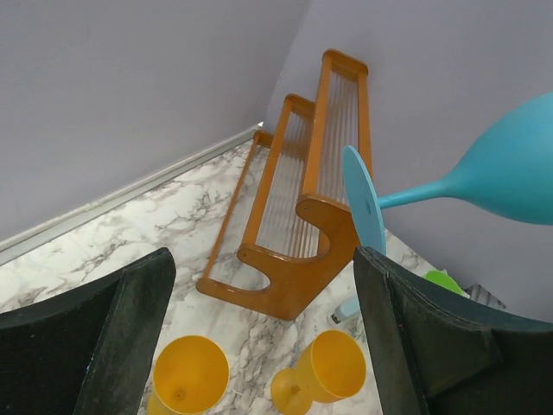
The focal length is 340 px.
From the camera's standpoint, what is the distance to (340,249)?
0.463m

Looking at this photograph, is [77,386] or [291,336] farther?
[291,336]

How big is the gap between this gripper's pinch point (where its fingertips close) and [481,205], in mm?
133

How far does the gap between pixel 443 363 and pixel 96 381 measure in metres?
0.082

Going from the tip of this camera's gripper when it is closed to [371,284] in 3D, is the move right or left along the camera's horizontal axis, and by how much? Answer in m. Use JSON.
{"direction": "right", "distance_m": 0.040}

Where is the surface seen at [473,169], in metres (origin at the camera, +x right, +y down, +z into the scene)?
(0.108, -0.024, 0.187)

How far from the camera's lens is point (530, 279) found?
2.619 ft

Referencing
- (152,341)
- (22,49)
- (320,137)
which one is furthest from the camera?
(320,137)

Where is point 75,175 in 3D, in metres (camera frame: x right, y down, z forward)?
(-0.355, -0.064, 0.585)

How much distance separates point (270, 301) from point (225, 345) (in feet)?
0.338

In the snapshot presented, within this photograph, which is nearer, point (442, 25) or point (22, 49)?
point (22, 49)

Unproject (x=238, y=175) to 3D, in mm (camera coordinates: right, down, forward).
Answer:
(-101, -89, 837)

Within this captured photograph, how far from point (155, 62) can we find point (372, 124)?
0.520 metres

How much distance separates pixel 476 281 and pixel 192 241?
0.730 meters

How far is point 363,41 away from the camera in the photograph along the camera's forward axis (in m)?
0.763

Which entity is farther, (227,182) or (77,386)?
(227,182)

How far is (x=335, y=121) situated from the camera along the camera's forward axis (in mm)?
604

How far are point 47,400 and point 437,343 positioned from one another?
3.23 inches

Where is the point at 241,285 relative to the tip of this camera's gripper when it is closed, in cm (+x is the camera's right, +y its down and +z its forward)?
(-6.6, 12.2, 50.0)

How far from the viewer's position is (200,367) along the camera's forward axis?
421 mm

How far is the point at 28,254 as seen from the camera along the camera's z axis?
54.8 cm

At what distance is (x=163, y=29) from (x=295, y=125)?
0.400 meters

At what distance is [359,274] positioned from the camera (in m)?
0.141

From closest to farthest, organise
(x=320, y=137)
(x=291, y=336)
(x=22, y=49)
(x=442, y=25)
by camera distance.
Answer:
(x=22, y=49) < (x=320, y=137) < (x=291, y=336) < (x=442, y=25)

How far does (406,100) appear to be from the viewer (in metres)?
0.769

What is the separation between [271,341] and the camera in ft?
1.972

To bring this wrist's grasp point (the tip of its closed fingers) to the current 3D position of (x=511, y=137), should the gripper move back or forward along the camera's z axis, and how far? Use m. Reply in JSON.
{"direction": "forward", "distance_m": 0.028}
